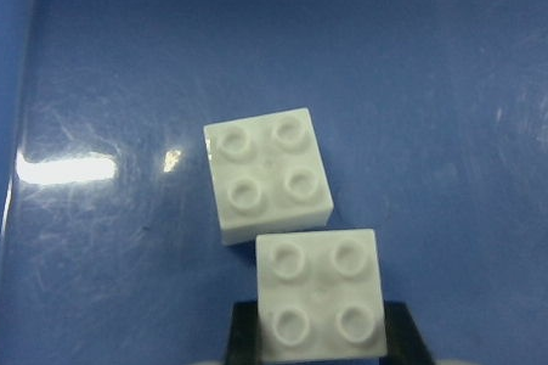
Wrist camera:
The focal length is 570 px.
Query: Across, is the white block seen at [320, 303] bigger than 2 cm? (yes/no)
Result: Yes.
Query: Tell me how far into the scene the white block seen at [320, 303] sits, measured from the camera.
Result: 145 mm.
